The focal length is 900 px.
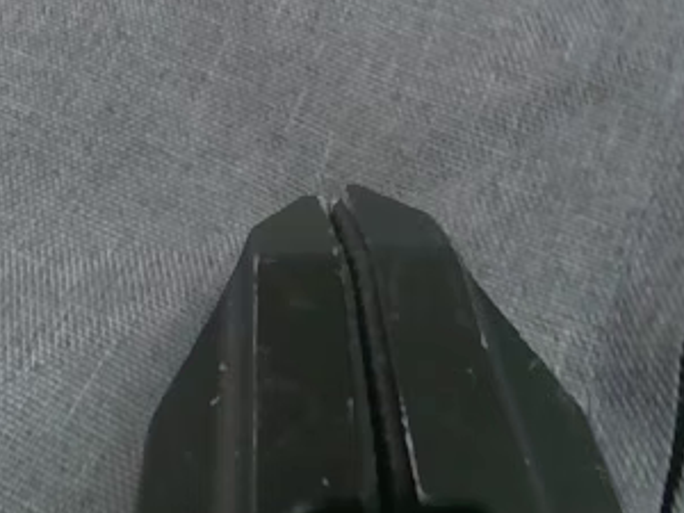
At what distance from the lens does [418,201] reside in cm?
10.2

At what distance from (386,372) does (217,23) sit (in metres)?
0.06

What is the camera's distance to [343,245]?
0.271ft

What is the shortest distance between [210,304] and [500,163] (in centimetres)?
3.7

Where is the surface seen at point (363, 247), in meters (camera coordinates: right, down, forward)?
(0.002, -0.001, 0.080)

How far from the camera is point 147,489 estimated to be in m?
0.06

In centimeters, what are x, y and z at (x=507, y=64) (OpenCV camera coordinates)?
(2.0, -2.3, 10.9)

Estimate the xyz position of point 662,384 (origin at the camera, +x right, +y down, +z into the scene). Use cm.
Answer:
(3.1, 1.2, 9.3)

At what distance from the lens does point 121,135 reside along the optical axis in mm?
103

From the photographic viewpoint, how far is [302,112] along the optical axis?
104 millimetres

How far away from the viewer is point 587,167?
0.10m

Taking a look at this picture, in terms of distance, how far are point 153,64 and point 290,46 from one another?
0.02 metres

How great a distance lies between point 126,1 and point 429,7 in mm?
38

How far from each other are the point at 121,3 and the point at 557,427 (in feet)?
0.24

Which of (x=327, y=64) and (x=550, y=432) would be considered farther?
(x=327, y=64)

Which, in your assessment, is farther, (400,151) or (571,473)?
(400,151)

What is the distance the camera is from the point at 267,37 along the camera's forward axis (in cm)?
10.7

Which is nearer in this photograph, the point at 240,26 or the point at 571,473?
the point at 571,473

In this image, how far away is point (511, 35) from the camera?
11.0 centimetres

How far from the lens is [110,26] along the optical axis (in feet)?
0.35

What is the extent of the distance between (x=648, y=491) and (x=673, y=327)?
1.7cm
